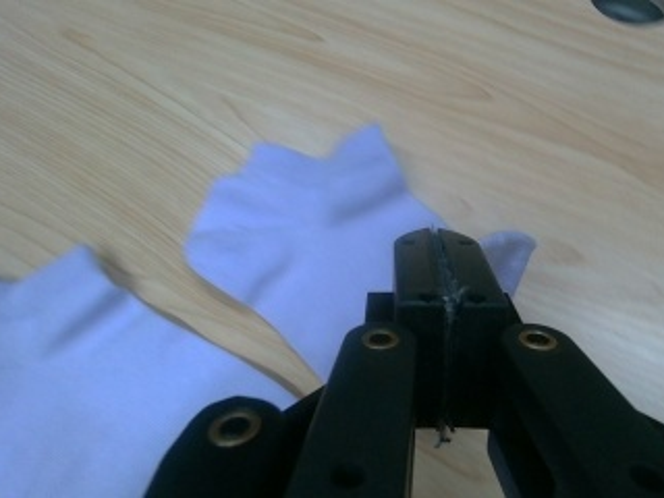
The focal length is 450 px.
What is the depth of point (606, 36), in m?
0.236
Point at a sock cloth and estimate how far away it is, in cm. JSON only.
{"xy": [303, 218], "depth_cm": 18.6}
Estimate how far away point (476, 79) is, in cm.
22.9
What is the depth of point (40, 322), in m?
0.181
